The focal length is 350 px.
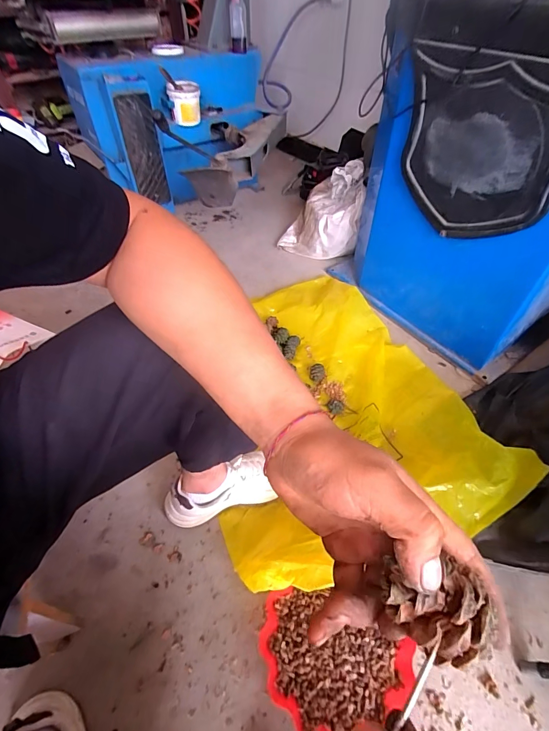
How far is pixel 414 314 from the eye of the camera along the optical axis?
3.599 feet

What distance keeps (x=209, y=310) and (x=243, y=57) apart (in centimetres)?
158.3

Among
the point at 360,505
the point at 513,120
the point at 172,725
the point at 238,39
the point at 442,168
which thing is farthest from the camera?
the point at 238,39

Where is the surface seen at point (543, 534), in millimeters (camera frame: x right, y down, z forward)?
(463, 291, 597)

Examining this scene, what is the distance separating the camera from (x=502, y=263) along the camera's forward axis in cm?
80.1

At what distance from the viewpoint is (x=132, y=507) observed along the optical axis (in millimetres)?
708

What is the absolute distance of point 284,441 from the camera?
22.5 cm

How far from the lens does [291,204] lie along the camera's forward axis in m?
1.644

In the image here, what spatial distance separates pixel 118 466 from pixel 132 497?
38.1 centimetres

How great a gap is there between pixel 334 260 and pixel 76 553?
46.60 inches

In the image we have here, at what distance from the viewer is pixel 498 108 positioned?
65.6cm

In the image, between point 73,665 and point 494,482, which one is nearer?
point 73,665

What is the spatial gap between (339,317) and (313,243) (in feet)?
1.457

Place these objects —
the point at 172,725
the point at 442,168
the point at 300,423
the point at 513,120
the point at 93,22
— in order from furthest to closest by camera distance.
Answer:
the point at 93,22
the point at 442,168
the point at 513,120
the point at 172,725
the point at 300,423

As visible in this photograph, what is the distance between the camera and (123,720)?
52.5cm

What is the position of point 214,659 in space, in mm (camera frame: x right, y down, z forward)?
(-98, 486, 574)

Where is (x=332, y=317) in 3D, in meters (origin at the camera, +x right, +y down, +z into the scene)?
(0.174, -0.147, 1.052)

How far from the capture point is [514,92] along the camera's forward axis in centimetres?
62.9

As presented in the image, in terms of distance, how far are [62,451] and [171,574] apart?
1.342 ft

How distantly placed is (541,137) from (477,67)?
184mm

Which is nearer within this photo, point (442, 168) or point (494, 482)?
point (494, 482)

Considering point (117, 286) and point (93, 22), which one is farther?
point (93, 22)

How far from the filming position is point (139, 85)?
46.98 inches
